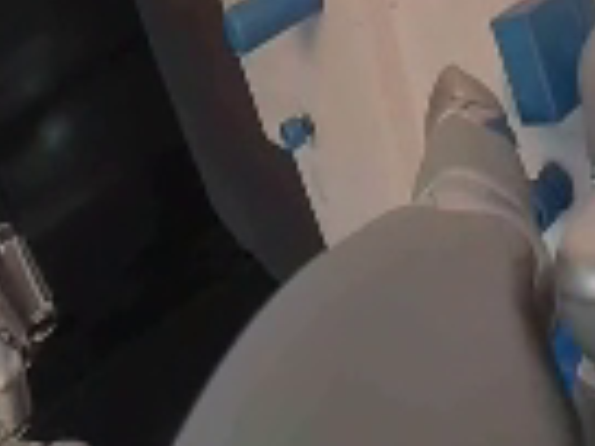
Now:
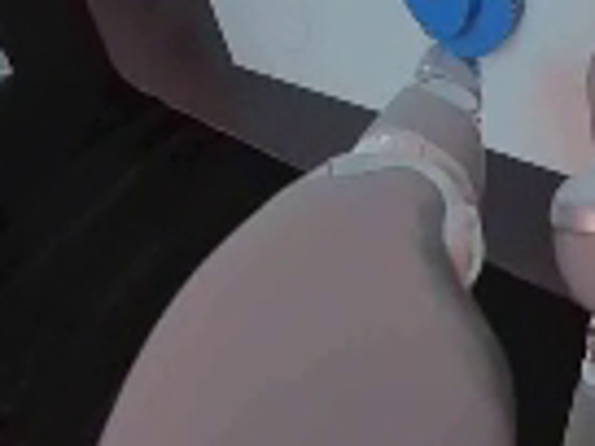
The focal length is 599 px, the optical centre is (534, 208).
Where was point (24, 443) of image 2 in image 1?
out of view
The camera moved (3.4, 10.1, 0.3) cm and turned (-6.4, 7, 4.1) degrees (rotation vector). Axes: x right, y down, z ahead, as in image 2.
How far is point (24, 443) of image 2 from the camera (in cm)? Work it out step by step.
Same point in image 1: out of view, so can't triangulate
Depth ≈ 55.8 cm
